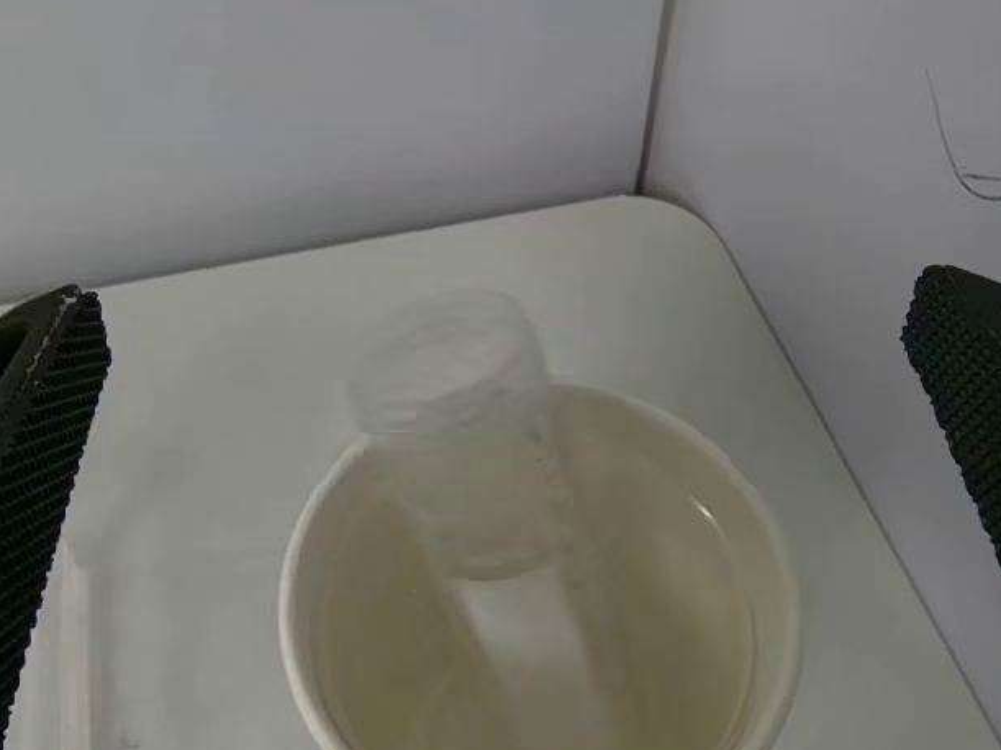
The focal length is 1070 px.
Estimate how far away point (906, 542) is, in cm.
25.5
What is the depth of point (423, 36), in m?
0.305
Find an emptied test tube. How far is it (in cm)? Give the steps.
Location: (485, 465)
Edges: (429, 561), (580, 519)
Size in pixels = √((580 - 429)² + (561 - 519)²) = 157 px
Actual size ≈ 2.7 cm
Depth = focal length × actual size / size in pixels = 1070 × 2.7 / 157 = 18.4 cm
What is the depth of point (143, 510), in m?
0.278
